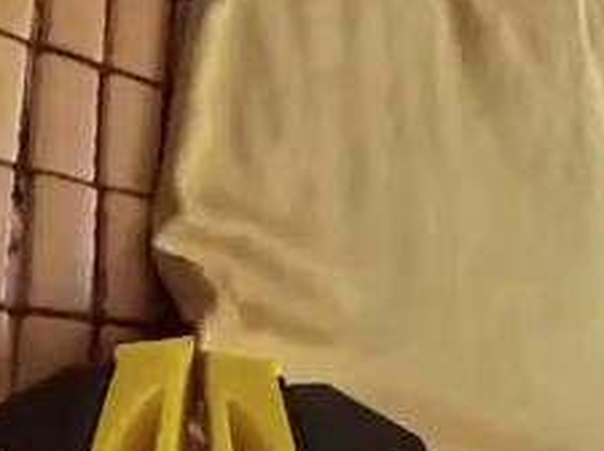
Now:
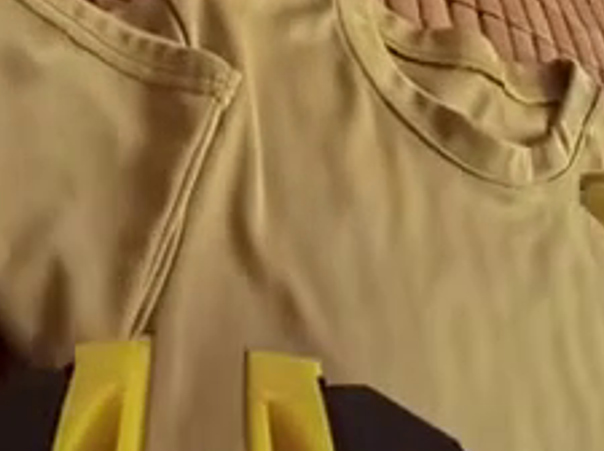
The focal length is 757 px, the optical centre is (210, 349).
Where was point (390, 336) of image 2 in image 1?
out of view
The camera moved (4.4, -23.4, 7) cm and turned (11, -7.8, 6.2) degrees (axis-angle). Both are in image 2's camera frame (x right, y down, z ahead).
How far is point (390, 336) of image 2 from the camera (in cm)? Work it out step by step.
Same point in image 1: out of view, so can't triangulate
Estimated depth: about 28.0 cm
